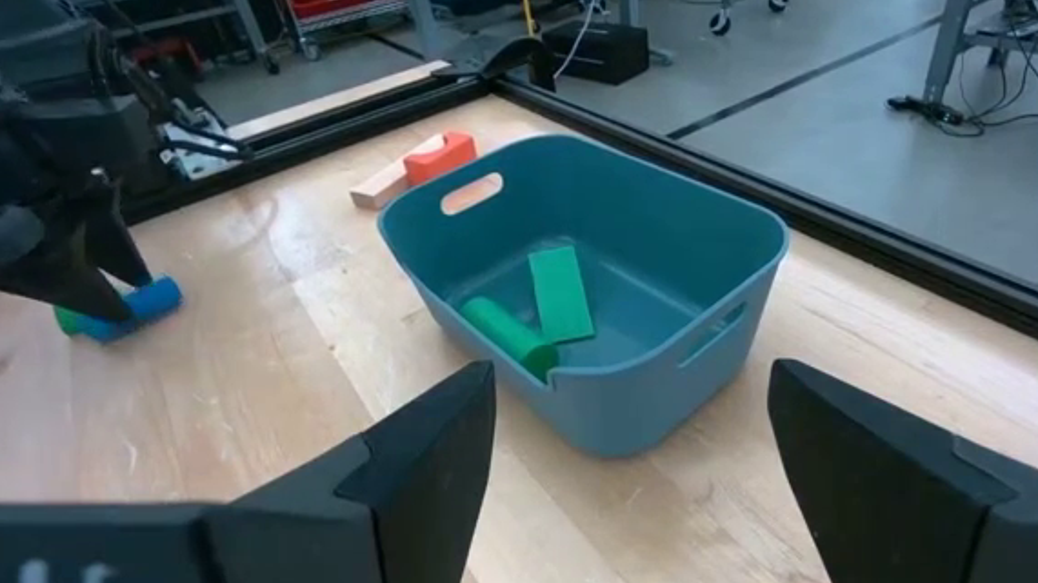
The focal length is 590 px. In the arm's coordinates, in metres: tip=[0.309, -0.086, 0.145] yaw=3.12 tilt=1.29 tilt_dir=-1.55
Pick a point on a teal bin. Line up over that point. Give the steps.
Teal bin: pixel (717, 244)
Where the gripper would land: below the image
Offset right in the image ~ 0.054 m
Offset up in the image ~ 0.192 m
Image right, in the arm's axes = (cos(yaw), sin(yaw)) = (cos(3.12), sin(3.12)) = (-1.000, 0.022)
Image up, in the arm's axes = (-sin(yaw), cos(yaw)) = (-0.022, -1.000)
Move = offset right * image right + offset up * image up = 0.054 * (-1.000, 0.022) + 0.192 * (-0.022, -1.000) = (-0.058, -0.191) m
New position = tip + move = (0.309, -0.086) + (-0.058, -0.191) = (0.251, -0.277) m
Distance to move = sqrt((-0.058)**2 + (-0.191)**2) = 0.200 m
Lined up before moving (within 0.02 m)? 0.200 >= 0.02, so no
